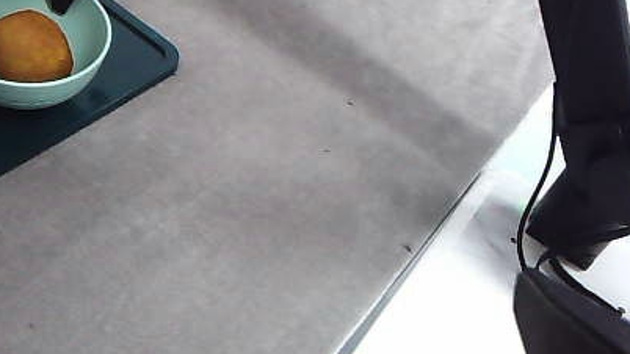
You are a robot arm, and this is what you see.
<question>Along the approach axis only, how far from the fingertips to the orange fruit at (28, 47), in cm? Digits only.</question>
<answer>40.5</answer>
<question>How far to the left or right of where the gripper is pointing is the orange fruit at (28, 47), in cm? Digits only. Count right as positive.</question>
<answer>-16.7</answer>
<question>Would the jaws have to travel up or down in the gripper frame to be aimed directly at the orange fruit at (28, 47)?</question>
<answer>down</answer>
